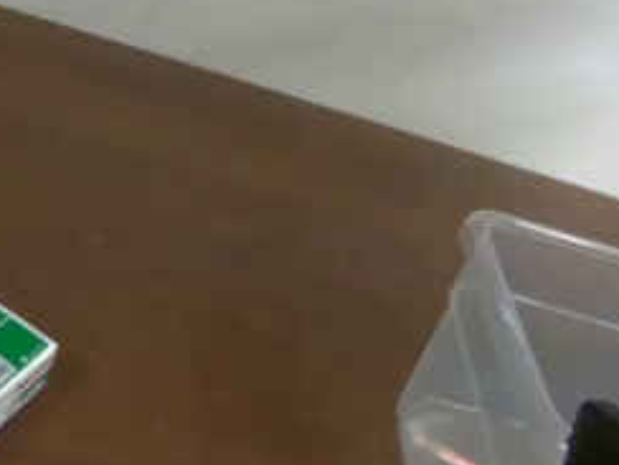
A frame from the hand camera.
Prompt: Please compute the straight-line distance between the spot at 528,105 and the spot at 592,95. (in m)
Response: ~0.046 m

Prompt: what is distance between the spot at 331,252 and the spot at 338,11
(in m)
Response: ~0.221 m

Prompt: Tell me how far into the scene the spot at 247,428 sits, measured from the camera. (in m)
Response: ~0.342 m

Prompt: what's the real distance the spot at 87,278 to the spot at 247,428
(in m)
Response: ~0.103 m

Prompt: Distance from camera: which is greater, the spot at 589,311 or the spot at 338,11?
Response: the spot at 338,11

Prompt: how much deeper in the frame is the spot at 331,252 than the spot at 87,278
(in m)
Response: ~0.098 m

